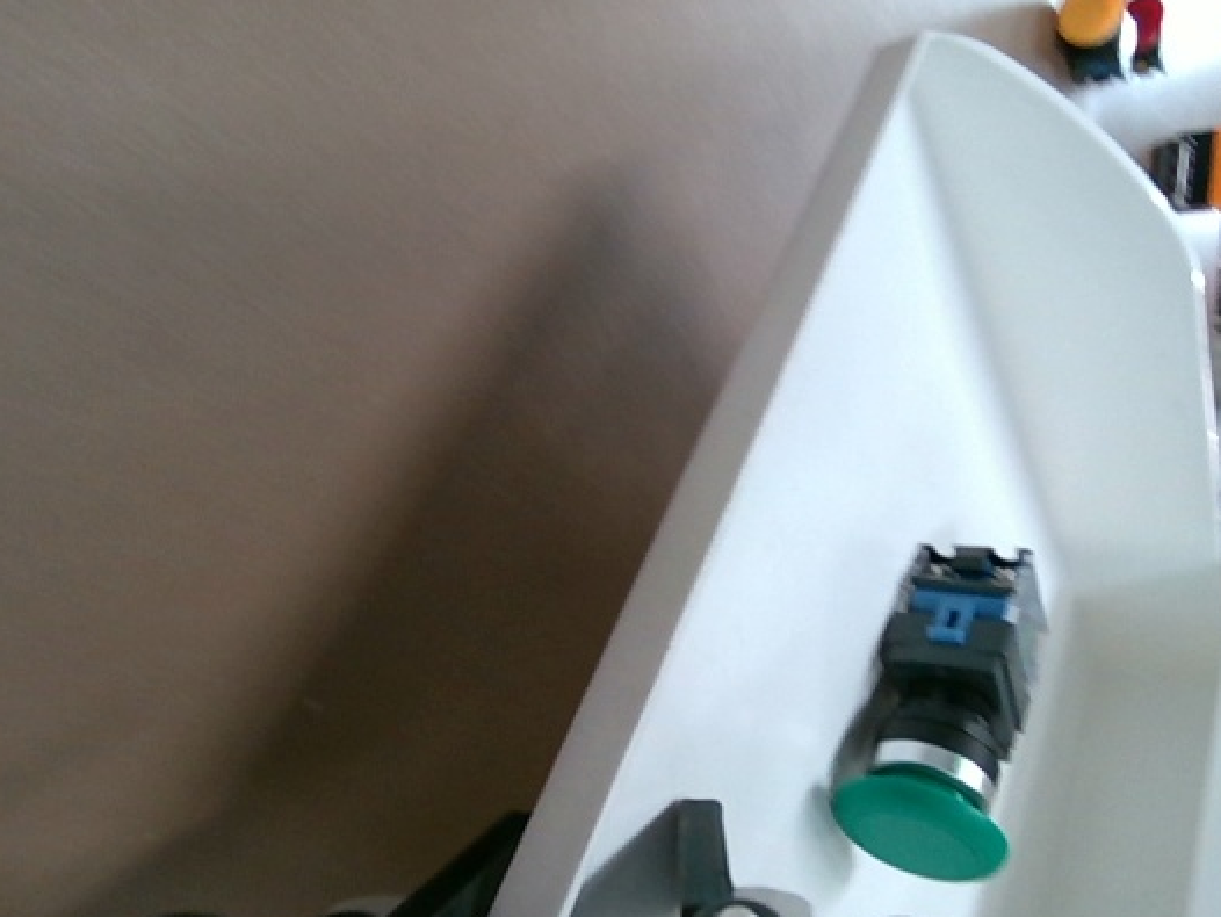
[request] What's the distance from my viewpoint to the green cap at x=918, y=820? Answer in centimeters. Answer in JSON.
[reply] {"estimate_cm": 18.5}
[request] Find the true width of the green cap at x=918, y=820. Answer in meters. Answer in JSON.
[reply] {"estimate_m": 0.036}
